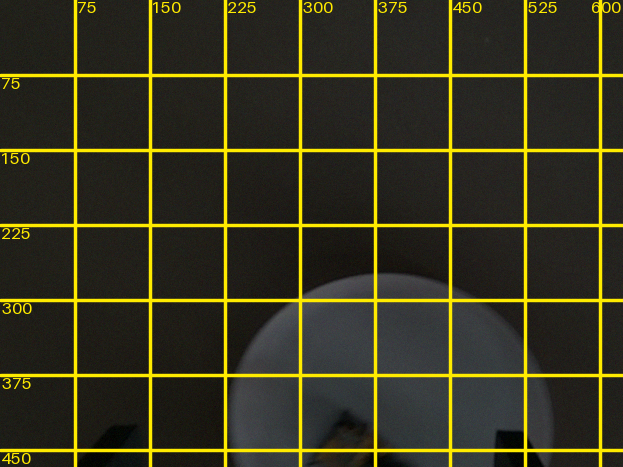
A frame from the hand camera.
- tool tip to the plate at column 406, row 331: 0.188 m
